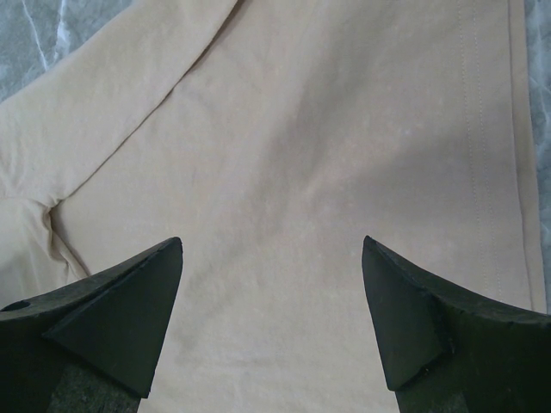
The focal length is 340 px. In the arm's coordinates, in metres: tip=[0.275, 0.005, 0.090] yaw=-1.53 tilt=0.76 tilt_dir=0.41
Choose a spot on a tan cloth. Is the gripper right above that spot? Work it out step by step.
Tan cloth: pixel (330, 124)
Going straight down, the gripper lands at: (315, 212)
Offset right in the image ≈ 0.008 m
Offset up in the image ≈ 0.057 m
Image right, in the arm's axes = (cos(yaw), sin(yaw)) = (cos(-1.53), sin(-1.53)) = (0.041, -0.999)
Image up, in the arm's axes = (-sin(yaw), cos(yaw)) = (0.999, 0.041)
Move = offset right × image right + offset up × image up = 0.008 × (0.041, -0.999) + 0.057 × (0.999, 0.041) = (0.057, -0.006) m
Goal = tip + move = (0.275, 0.005) + (0.057, -0.006) = (0.332, -0.001) m
Distance to move = √(0.057² + (-0.006)²) = 0.057 m
Lined up (within 0.02 m)? 0.057 ≥ 0.02, so no
